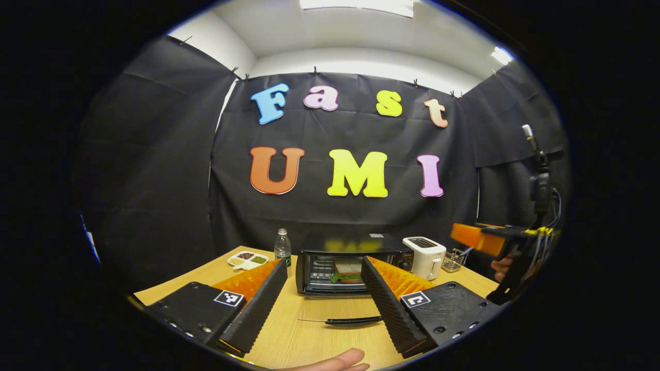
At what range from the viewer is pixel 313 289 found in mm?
399

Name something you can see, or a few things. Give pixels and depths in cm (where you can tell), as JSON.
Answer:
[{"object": "white divided dish", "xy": [247, 260], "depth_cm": 55.0}, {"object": "dark door handle", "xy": [356, 321]}, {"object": "electric oven", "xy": [354, 243], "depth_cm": 46.4}, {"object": "clear bottle", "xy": [283, 246]}, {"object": "small wire basket", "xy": [452, 260]}, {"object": "white toaster", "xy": [424, 256], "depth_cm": 42.6}]

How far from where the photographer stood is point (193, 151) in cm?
63.2

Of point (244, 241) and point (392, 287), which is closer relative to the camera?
point (392, 287)

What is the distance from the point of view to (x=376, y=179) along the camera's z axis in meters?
0.844

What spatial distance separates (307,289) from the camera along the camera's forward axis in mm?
396

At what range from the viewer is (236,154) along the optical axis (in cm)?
82.3

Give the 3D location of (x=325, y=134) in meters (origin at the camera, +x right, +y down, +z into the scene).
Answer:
(-0.011, -0.347, 0.879)

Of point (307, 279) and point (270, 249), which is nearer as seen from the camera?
point (307, 279)

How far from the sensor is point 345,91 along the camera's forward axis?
902mm

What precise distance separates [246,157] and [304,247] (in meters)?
0.691

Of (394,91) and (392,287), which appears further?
(394,91)

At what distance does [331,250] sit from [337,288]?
160mm

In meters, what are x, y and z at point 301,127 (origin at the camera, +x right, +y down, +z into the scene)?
(-0.144, -0.400, 0.874)

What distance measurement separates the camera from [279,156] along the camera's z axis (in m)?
0.852

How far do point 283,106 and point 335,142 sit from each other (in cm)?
42.0

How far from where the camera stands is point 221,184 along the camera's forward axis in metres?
0.789

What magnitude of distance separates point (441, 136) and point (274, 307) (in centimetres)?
128.4
